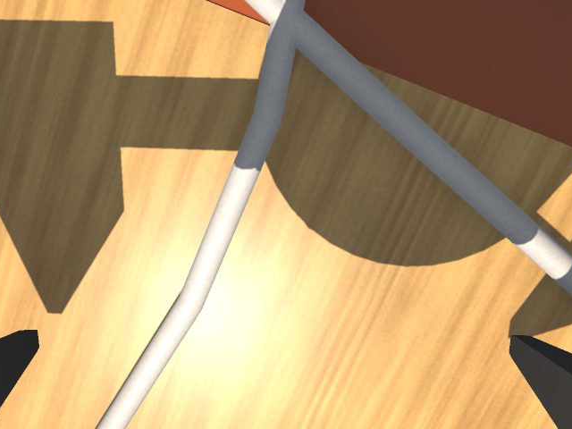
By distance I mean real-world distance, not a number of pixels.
The segment joining the spot at (504,85) and the spot at (226,306) has a length of 7.9 centimetres.
The estimated distance from the spot at (137,66) to the spot at (17,219) is 4.7 centimetres.
Relative to the camera, the spot at (145,65) sits at a depth of 11.1 centimetres.
The distance from the camera to the spot at (44,21) is 10.9 centimetres.
The spot at (226,306) appears at a camera distance of 12.3 centimetres.
In the real scene, the spot at (153,79) and the spot at (145,65) are separated by 0.3 centimetres, point to point.
The distance from the camera to the spot at (17,219) is 11.9 centimetres.
